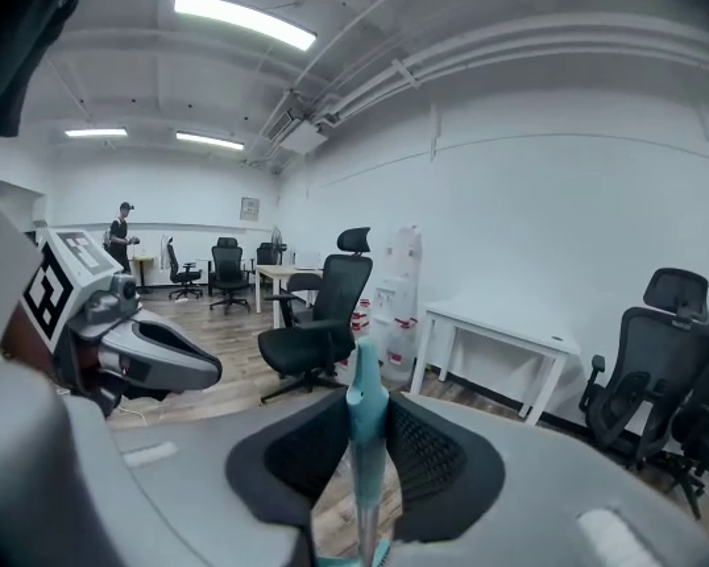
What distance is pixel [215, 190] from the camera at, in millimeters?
3734
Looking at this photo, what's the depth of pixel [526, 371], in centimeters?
103.0
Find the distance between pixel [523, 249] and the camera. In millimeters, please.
1082
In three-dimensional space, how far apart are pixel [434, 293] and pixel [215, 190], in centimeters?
478.1
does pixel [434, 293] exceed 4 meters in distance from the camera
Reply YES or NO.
NO
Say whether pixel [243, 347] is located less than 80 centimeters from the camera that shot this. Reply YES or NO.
NO
